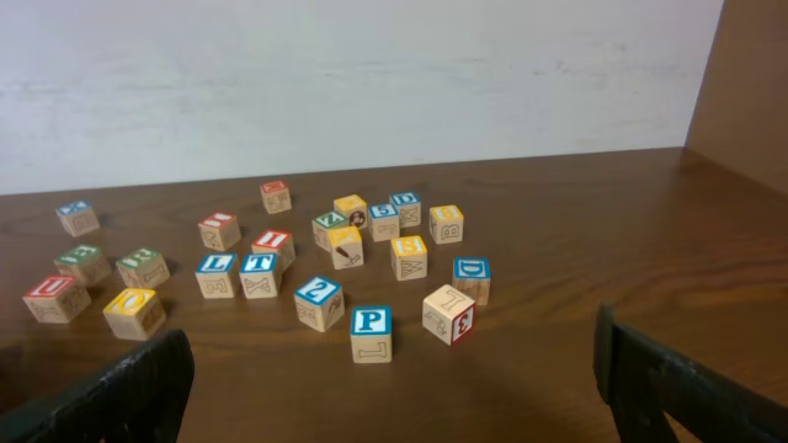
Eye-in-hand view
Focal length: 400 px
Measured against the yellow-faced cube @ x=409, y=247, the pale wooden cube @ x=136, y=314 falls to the left in the image.
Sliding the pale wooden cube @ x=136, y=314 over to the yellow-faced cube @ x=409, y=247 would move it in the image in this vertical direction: up.
